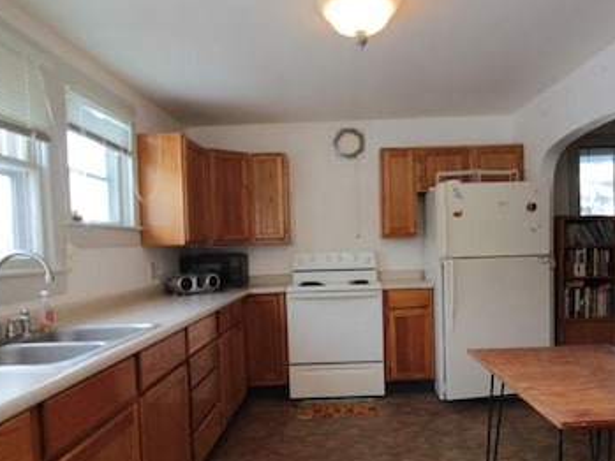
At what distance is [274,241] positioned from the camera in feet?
14.6

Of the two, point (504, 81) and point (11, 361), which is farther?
point (504, 81)

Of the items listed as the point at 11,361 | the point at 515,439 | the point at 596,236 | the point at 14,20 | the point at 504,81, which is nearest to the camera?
the point at 11,361

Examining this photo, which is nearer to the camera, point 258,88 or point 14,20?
point 14,20

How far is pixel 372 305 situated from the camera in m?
3.88

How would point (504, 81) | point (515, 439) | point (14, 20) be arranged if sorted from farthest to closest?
point (504, 81) > point (515, 439) > point (14, 20)

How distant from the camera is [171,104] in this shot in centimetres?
403

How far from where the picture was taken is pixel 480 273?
364 centimetres

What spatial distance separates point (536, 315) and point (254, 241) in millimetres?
2372

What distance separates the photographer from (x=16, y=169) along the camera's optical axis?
7.87ft

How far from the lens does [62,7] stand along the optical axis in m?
2.44

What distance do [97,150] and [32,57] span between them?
78 centimetres

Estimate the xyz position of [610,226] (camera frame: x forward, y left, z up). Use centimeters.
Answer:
(450, -280, 3)

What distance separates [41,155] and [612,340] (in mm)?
4591

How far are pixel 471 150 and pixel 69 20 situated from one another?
306 cm

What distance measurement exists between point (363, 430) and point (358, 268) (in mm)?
1562

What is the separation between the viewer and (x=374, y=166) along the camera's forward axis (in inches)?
179

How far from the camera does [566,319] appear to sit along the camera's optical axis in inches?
171

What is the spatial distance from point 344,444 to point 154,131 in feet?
8.68

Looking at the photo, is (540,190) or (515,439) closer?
(515,439)

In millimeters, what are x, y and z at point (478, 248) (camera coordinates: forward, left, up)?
(3638, -1269, -146)

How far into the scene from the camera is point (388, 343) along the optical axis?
154 inches

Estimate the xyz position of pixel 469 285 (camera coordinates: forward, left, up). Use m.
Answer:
(3.64, -1.21, -0.42)
